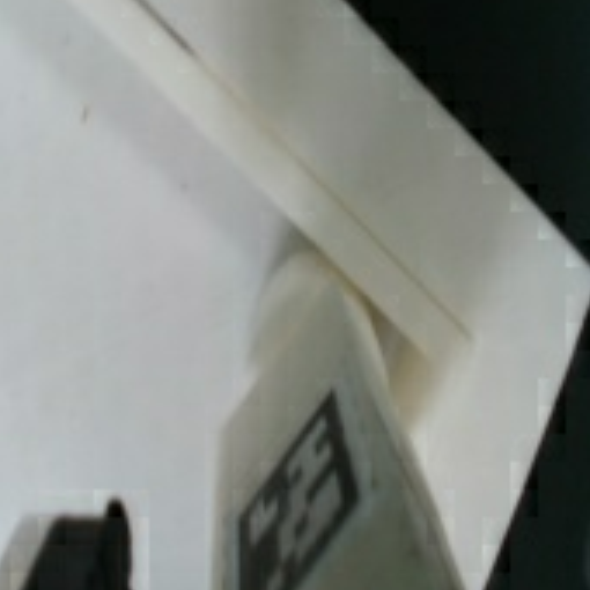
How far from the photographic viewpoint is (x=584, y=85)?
137mm

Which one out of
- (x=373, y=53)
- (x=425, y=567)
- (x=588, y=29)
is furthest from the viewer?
(x=588, y=29)

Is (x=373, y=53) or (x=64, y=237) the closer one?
(x=373, y=53)

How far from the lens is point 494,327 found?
4.67 inches

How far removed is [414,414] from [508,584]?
58 mm

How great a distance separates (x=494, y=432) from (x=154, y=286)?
3.37 inches

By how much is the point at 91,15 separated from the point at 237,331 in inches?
2.22

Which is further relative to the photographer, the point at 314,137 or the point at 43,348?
the point at 43,348

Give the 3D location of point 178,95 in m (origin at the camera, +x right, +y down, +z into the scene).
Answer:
(-0.023, -0.023, 0.111)

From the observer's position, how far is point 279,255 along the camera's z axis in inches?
5.60

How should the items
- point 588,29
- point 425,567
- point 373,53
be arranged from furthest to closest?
point 588,29 → point 373,53 → point 425,567

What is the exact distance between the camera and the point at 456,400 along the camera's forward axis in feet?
0.40

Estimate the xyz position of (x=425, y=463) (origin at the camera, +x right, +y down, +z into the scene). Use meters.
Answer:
(0.029, 0.021, 0.122)

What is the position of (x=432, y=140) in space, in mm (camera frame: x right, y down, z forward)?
(29, -18, 113)

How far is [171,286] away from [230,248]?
0.053ft

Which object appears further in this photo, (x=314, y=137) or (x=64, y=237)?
(x=64, y=237)

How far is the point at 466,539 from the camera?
0.410ft

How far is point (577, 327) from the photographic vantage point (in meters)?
0.12

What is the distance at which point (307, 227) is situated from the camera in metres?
0.12

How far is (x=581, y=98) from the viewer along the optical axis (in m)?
0.14

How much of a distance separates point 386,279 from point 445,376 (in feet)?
0.06

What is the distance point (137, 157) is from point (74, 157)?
1.5 centimetres

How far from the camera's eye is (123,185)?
0.14 metres
